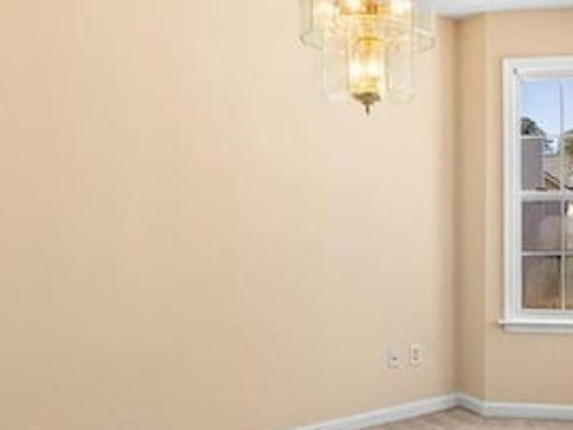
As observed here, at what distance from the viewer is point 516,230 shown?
14.4 ft

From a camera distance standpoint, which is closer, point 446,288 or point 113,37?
point 113,37

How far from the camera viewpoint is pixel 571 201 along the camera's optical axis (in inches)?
167

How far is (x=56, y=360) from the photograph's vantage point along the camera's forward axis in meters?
3.61

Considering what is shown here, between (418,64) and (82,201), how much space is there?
2134 mm

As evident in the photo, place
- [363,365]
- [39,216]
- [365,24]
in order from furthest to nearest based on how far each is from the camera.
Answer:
1. [363,365]
2. [39,216]
3. [365,24]

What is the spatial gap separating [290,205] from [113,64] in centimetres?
114

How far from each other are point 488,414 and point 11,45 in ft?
10.7

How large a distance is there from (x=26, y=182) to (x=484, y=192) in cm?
253

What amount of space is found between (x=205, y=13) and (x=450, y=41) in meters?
1.64

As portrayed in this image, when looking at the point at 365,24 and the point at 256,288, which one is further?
the point at 256,288

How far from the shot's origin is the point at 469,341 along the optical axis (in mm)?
4548

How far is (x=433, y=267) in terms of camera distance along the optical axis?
4.57 metres

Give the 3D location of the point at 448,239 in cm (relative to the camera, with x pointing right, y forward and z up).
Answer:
(106, 462, -16)

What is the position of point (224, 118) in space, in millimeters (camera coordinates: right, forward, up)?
(-299, 3925, 507)

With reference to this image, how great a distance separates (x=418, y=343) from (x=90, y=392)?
1.91 m

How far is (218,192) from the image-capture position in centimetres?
392

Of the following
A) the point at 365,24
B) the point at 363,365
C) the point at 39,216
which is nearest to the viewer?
the point at 365,24

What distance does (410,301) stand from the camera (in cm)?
449

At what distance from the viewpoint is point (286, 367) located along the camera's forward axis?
4.12m

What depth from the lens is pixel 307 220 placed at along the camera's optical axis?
4.15 meters

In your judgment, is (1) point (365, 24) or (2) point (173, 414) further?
(2) point (173, 414)

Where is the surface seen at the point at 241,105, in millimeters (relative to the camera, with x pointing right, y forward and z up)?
(-215, 3965, 583)
